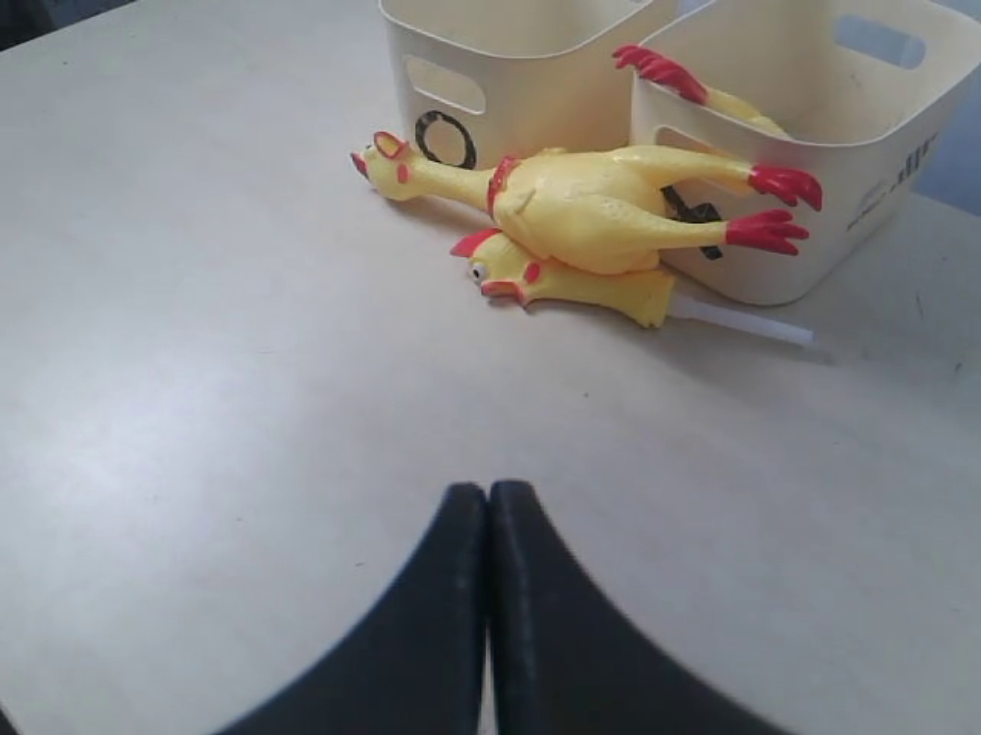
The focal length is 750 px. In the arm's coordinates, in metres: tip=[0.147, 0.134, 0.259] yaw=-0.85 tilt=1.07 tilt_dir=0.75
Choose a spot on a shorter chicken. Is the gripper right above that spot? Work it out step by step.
Shorter chicken: pixel (567, 287)
Spot straight below the gripper: below the picture
Gap right in the picture ≈ 0.051 m
Gap up in the picture ≈ 0.324 m
Picture right, in the arm's axes = (cos(yaw), sin(yaw)) = (cos(-0.85), sin(-0.85)) = (0.660, -0.751)
Picture up, in the arm's axes = (-sin(yaw), cos(yaw)) = (0.751, 0.660)
Move = gap right · picture right + gap up · picture up = 0.051 · (0.660, -0.751) + 0.324 · (0.751, 0.660) = (0.277, 0.176) m
Target = tip + move = (0.147, 0.134) + (0.277, 0.176) = (0.424, 0.310) m
Distance to move = √(0.277² + 0.176²) = 0.328 m
Lined up (within 0.02 m)? 0.328 ≥ 0.02, so no
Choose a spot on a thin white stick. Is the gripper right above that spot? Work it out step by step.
Thin white stick: pixel (744, 325)
Spot straight below the gripper: below the picture
Gap right in the picture ≈ 0.170 m
Gap up in the picture ≈ 0.292 m
Picture right, in the arm's axes = (cos(yaw), sin(yaw)) = (cos(-0.85), sin(-0.85)) = (0.660, -0.751)
Picture up, in the arm's axes = (-sin(yaw), cos(yaw)) = (0.751, 0.660)
Move = gap right · picture right + gap up · picture up = 0.170 · (0.660, -0.751) + 0.292 · (0.751, 0.660) = (0.331, 0.065) m
Target = tip + move = (0.147, 0.134) + (0.331, 0.065) = (0.478, 0.199) m
Distance to move = √(0.331² + 0.065²) = 0.337 m
Lined up (within 0.02 m)? 0.337 ≥ 0.02, so no
